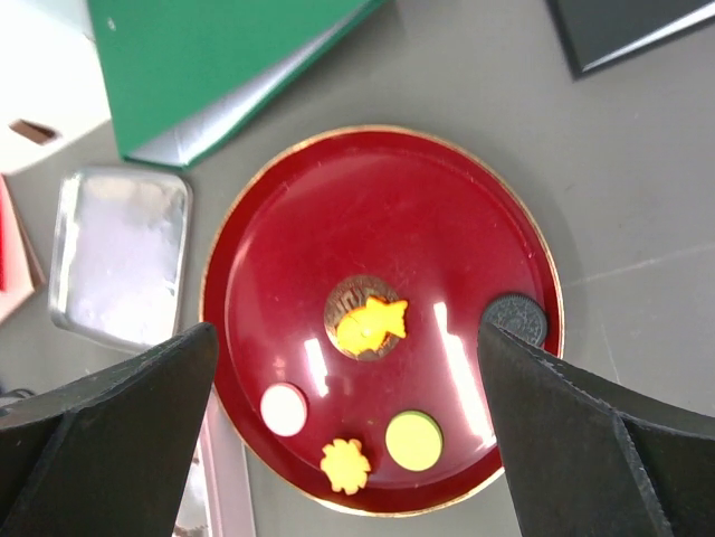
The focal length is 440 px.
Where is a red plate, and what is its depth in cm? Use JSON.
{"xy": [448, 224], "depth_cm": 33.7}
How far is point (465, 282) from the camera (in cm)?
33.2
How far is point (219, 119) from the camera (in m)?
0.391
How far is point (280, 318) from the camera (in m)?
0.393
